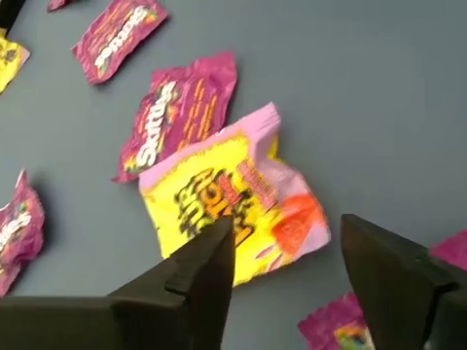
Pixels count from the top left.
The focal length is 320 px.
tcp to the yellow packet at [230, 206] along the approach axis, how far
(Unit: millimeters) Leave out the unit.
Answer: 29
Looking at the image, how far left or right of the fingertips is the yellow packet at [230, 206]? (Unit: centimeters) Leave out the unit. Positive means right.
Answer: -2.2
